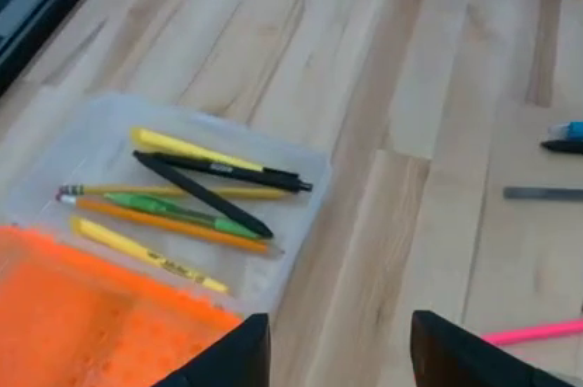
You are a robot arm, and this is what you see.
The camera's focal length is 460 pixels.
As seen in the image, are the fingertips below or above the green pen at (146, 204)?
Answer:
The fingertips appear below the green pen at (146, 204) in the image.
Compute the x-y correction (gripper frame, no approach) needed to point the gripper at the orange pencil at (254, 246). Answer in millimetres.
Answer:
The in-plane displacement from the gripper axis to the orange pencil at (254, 246) amounts to 46 mm to the left and 51 mm down.
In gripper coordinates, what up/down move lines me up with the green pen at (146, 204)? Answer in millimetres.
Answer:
The TCP, moving up or down in the gripper's own frame to center on the green pen at (146, 204), needs to go 26 mm down.
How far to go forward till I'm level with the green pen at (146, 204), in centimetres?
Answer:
Around 24 cm forward.
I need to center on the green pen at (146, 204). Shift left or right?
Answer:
For the green pen at (146, 204), it's left.
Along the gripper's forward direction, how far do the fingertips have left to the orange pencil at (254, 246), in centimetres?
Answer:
Still 22 cm.
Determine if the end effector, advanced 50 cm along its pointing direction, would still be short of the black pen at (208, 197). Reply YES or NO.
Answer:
NO
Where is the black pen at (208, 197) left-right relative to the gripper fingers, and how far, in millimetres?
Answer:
Best guess: 83 mm to the left.
